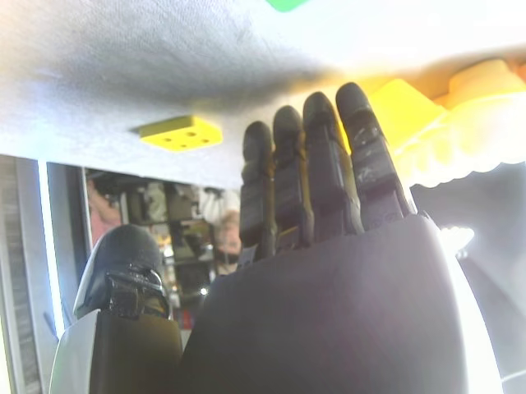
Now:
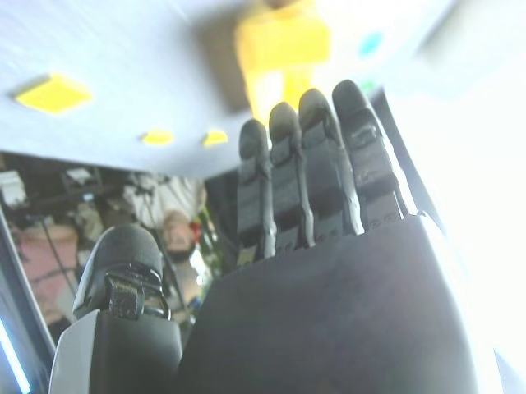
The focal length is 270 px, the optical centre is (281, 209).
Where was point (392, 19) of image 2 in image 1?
out of view
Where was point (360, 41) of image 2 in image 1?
out of view
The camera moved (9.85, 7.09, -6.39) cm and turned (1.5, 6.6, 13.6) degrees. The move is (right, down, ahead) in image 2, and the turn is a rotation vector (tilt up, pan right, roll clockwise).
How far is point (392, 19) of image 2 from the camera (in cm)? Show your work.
In image 1: out of view, so can't triangulate
Depth by eye ≈ 33.6 cm
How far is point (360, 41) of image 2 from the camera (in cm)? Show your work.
In image 1: out of view, so can't triangulate
Depth by eye ≈ 35.4 cm
